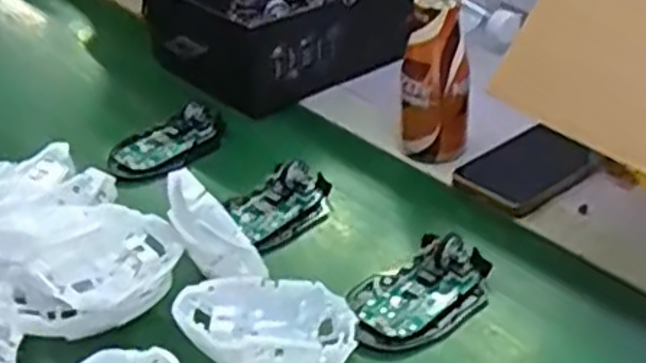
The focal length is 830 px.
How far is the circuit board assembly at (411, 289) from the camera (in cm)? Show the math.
Opposite edges: (358, 342), (480, 253)
Real size ≈ 10.3 cm
Size in pixels = √((480 - 358)² + (342 - 253)²) = 151 px
Depth = focal length × real size / size in pixels = 830 × 10.3 / 151 = 56.6 cm
